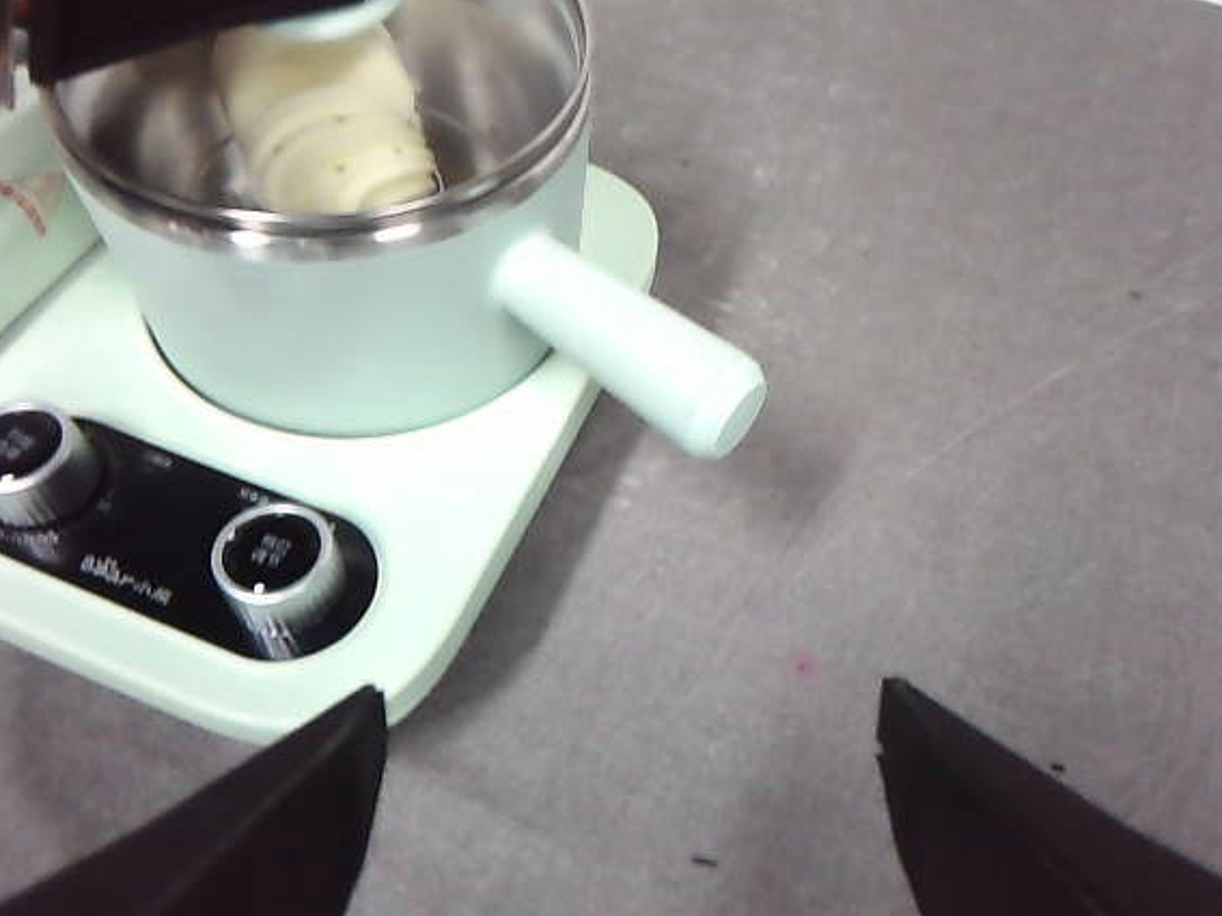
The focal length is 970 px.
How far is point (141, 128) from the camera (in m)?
0.304
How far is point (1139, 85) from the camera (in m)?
0.557
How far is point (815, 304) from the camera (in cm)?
44.3
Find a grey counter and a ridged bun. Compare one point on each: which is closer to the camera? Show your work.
Grey counter: pixel (1003, 401), depth ≈ 41.9 cm
Ridged bun: pixel (337, 119), depth ≈ 29.3 cm
Depths: 29.3 < 41.9
Answer: ridged bun
